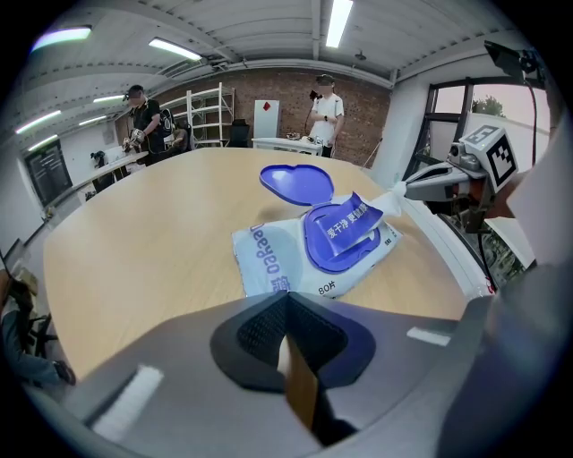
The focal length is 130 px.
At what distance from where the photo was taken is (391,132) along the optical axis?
2.25 meters

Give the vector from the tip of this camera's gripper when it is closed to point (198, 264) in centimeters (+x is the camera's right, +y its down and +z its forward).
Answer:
(-10.8, -1.1, 2.5)

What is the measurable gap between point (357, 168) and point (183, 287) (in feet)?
2.63

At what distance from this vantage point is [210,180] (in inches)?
12.90

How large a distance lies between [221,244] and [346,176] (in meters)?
0.50

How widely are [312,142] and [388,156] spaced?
7.467ft

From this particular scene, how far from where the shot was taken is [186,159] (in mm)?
535

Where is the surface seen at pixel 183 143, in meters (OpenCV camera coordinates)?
(-2.467, -2.010, 2.431)

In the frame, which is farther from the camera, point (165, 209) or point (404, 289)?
point (165, 209)

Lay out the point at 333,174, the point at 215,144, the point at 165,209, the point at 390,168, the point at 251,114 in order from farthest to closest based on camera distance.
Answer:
1. the point at 215,144
2. the point at 251,114
3. the point at 390,168
4. the point at 333,174
5. the point at 165,209

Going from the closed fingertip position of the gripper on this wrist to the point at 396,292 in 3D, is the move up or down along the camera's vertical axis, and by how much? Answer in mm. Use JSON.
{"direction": "down", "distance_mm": 23}

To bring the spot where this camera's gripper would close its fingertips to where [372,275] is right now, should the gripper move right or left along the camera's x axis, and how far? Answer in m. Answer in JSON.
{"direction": "right", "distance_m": 0.095}

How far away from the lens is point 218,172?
15.06 inches

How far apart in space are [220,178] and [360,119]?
13.103 feet

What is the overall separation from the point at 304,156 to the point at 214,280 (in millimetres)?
761

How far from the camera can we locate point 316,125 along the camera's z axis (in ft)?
5.46

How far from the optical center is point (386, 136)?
248.5cm

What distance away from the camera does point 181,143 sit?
2395mm

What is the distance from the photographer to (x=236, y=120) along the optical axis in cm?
267.5

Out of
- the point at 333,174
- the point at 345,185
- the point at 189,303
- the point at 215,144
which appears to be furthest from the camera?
the point at 215,144

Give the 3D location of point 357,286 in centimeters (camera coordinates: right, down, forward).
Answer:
(7.8, 6.5, 13.1)

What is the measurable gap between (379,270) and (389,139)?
12.669ft

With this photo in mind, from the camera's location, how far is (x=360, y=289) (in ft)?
0.42

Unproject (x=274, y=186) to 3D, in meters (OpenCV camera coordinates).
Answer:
(-0.016, -0.053, 0.167)

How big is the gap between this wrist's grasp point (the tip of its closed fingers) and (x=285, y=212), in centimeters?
14.5

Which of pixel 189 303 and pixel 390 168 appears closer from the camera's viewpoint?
pixel 189 303

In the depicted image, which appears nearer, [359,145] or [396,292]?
[396,292]
